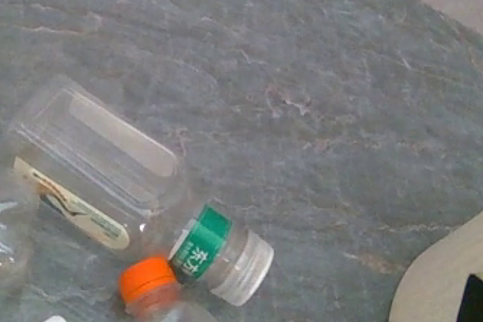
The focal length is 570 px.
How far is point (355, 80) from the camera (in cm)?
48.4
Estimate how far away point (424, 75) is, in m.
0.514
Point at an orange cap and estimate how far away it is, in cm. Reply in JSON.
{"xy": [147, 273], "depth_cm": 30.4}
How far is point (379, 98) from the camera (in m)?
0.479
